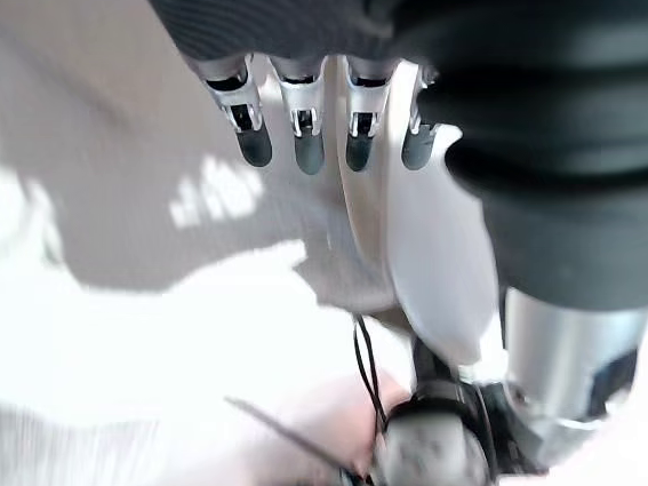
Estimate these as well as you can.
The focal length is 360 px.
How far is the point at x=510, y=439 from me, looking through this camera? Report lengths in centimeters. It's 27.1 centimeters away.
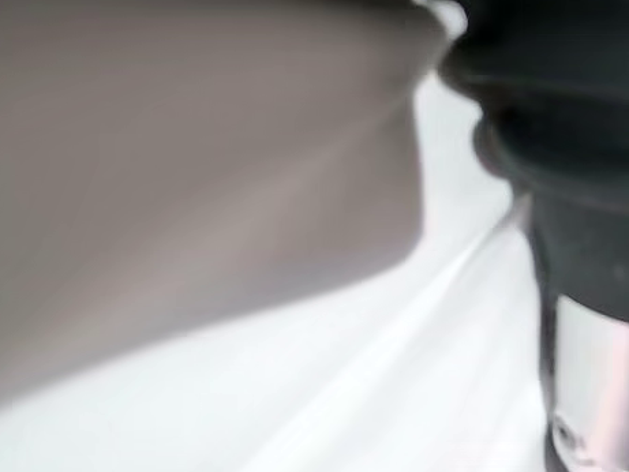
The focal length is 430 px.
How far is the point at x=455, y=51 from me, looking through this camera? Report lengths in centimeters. It's 13.6 centimeters away.
